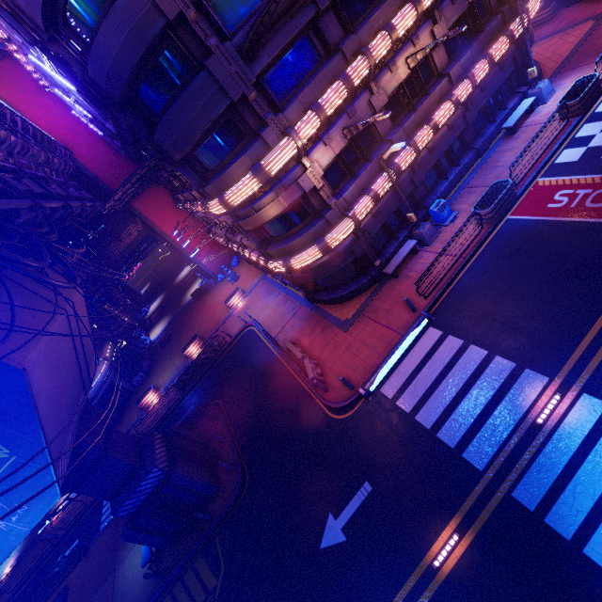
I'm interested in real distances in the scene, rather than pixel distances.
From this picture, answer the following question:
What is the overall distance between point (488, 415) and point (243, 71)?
51.6 feet

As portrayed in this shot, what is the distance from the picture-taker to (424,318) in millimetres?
14281

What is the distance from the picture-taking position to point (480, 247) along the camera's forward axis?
49.1 feet

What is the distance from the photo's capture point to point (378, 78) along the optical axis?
1456 cm

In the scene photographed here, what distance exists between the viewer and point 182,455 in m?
16.2

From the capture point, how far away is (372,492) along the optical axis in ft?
36.9

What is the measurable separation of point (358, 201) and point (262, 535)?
16133mm

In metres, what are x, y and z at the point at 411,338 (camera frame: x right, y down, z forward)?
(5.21, 1.75, 14.19)

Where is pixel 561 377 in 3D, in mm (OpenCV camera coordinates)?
(8391, 2473, 9711)

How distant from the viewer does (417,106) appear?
16.2m

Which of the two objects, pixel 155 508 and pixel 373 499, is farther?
pixel 155 508

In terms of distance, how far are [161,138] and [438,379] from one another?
15873 millimetres

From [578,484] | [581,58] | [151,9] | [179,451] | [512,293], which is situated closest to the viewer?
[578,484]

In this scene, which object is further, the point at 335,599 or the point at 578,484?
the point at 335,599

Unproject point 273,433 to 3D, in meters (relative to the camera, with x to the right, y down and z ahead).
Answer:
(-1.51, 7.17, 16.33)

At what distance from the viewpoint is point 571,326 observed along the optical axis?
10391 mm

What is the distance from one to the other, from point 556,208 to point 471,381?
9068 millimetres

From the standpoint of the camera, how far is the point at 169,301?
1852 inches

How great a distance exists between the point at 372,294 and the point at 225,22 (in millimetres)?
14069

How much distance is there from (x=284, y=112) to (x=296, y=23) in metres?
3.33

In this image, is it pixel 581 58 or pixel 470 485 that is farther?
pixel 581 58

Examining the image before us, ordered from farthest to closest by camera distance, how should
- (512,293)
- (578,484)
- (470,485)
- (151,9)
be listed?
1. (512,293)
2. (151,9)
3. (470,485)
4. (578,484)

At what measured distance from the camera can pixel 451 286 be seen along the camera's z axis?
14.7 metres
